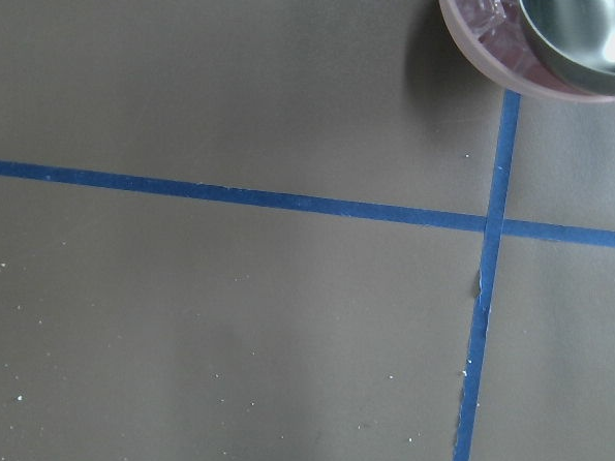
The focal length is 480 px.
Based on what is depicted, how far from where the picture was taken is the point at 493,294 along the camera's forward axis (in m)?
0.301

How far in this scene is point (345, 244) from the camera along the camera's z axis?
0.998 feet

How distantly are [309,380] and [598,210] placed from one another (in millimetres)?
211

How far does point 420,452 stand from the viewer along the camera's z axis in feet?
1.018

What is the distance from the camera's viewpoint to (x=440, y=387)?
0.307 meters

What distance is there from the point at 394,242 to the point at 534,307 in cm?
9.7

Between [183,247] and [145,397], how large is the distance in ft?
0.339

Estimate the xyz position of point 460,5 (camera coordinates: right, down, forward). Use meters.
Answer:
(0.077, -0.114, 0.239)

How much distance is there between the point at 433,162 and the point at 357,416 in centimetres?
16.9

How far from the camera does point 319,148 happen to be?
301 mm

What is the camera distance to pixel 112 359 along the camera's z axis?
0.318 metres

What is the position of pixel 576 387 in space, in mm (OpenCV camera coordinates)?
(170, 99, 302)

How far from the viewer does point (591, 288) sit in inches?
11.72

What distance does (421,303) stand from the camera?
304mm

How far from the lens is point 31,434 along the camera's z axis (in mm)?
324

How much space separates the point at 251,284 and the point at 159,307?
0.063 meters

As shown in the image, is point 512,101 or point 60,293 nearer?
point 512,101

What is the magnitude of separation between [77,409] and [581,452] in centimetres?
32.9

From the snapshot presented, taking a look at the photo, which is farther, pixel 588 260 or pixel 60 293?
pixel 60 293

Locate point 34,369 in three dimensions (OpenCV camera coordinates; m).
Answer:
(-0.182, 0.093, 0.321)

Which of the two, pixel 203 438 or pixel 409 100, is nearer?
pixel 409 100
